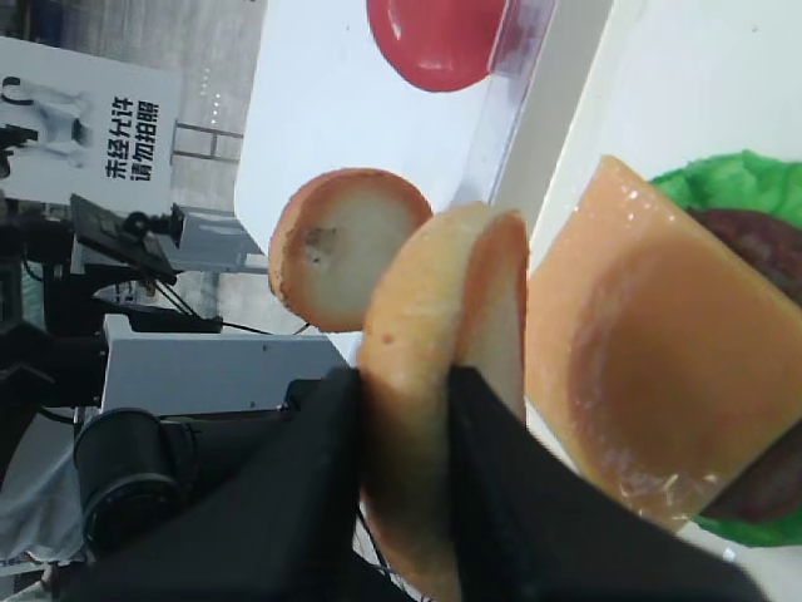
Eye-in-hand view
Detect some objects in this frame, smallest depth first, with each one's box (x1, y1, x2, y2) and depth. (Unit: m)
- brown meat patty: [689, 209, 802, 524], 0.160 m
- orange cheese slice: [525, 157, 802, 531], 0.175 m
- green lettuce leaf: [653, 150, 802, 547], 0.190 m
- clear plastic container: [454, 0, 555, 204], 0.278 m
- red tomato slice: [367, 0, 506, 92], 0.291 m
- white sign: [0, 38, 182, 213], 2.883 m

